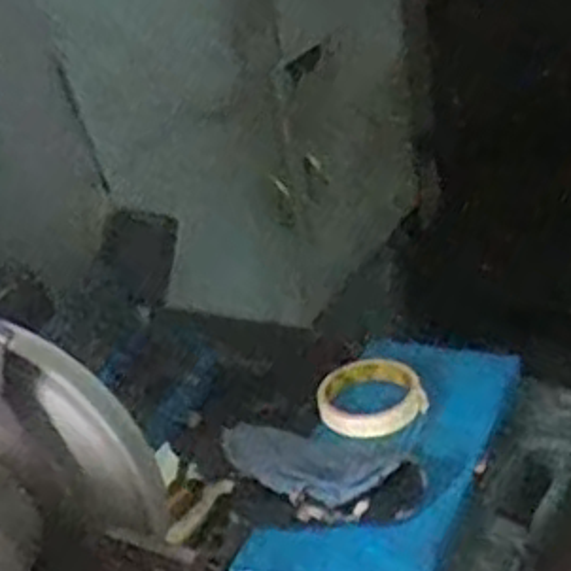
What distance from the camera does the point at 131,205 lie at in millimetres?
1276

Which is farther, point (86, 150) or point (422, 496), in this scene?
point (86, 150)

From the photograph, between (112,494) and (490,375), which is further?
(490,375)

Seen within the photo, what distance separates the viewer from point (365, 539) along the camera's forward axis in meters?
0.840

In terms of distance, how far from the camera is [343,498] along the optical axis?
33.36 inches

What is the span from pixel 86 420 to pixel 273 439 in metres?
0.511

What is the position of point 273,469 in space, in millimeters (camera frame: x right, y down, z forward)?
(-10, 147, 862)

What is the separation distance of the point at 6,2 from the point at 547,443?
769mm

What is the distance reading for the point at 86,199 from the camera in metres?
1.279

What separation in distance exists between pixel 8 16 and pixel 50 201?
226 millimetres

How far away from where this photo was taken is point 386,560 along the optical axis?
81.9 cm

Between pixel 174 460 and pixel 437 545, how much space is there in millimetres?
328

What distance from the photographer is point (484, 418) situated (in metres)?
0.964

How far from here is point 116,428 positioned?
403mm

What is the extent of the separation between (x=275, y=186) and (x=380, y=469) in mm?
760

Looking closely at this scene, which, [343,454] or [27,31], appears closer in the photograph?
[343,454]

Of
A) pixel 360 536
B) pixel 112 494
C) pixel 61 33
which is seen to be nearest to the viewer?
pixel 112 494

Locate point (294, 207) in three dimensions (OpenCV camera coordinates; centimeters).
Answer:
(1.3, -11.8, 158.0)

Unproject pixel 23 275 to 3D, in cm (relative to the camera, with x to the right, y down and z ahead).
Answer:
(-32.2, -1.3, 129.9)

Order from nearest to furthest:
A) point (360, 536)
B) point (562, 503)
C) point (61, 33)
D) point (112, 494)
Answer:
point (112, 494), point (360, 536), point (562, 503), point (61, 33)

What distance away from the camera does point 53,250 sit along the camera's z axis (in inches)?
50.46

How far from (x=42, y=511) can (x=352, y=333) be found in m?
0.798

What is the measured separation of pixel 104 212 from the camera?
1.281 meters
